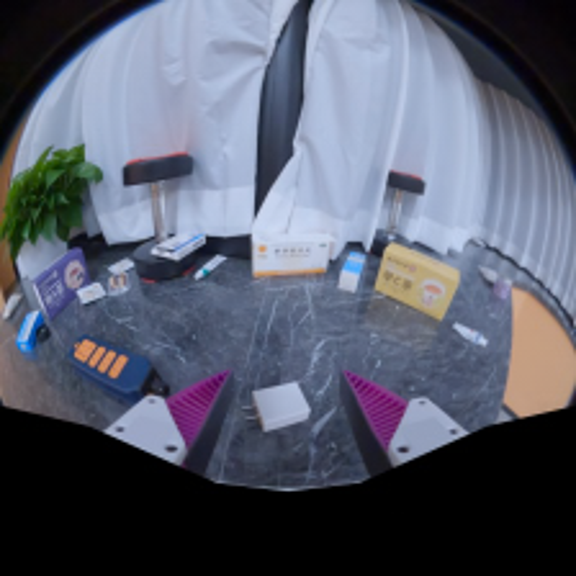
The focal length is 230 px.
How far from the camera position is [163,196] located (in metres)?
0.413

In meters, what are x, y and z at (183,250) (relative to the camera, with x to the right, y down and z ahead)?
(-0.215, -0.075, 0.425)

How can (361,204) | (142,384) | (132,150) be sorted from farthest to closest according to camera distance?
(361,204)
(132,150)
(142,384)

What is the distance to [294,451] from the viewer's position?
18.8 centimetres

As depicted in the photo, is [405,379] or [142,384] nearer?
[142,384]

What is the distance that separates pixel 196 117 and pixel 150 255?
318 millimetres

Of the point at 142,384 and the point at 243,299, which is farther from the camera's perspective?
the point at 243,299

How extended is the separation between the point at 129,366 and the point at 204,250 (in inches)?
15.39

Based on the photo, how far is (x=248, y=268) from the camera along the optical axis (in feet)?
1.688

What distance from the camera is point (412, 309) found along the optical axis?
422 millimetres

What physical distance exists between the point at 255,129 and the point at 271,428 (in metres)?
0.509

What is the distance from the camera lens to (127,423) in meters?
0.066

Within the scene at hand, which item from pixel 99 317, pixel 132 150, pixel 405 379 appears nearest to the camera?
pixel 405 379

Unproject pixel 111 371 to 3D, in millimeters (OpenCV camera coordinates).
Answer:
(-219, 105, 196)

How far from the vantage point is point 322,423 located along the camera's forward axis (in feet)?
0.720

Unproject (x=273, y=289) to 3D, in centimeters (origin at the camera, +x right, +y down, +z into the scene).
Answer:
(-2.9, 0.4, 44.9)

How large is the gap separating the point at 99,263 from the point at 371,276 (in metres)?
0.777

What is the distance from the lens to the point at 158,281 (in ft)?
1.434

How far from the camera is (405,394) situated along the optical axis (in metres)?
0.250

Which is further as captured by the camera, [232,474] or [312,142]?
[312,142]

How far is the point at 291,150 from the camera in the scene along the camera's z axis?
1.413ft

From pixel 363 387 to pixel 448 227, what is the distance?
84.3cm

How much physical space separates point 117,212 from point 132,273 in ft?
0.624
